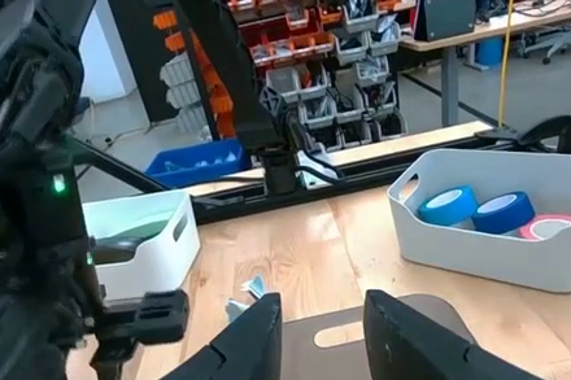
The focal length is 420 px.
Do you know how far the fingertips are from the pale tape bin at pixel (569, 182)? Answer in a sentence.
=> The pale tape bin at pixel (569, 182) lies roughly 45 cm from the fingertips.
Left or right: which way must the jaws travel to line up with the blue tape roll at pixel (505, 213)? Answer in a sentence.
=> To center on the blue tape roll at pixel (505, 213), the arm must translate right.
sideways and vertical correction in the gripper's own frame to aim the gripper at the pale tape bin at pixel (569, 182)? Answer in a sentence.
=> The alignment correction needed for the pale tape bin at pixel (569, 182) in the tool frame is 29 cm right and 5 cm down.
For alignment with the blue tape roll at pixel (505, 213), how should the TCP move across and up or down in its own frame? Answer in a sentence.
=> Aligning the claw with the blue tape roll at pixel (505, 213) in the tool frame takes 23 cm right and 8 cm down.
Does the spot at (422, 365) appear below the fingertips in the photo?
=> Yes.
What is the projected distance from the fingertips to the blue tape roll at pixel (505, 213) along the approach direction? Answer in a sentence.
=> The approach depth from the fingertips to the blue tape roll at pixel (505, 213) is about 33 cm.
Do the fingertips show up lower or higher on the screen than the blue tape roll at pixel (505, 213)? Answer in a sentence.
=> The fingertips are lower in the image.
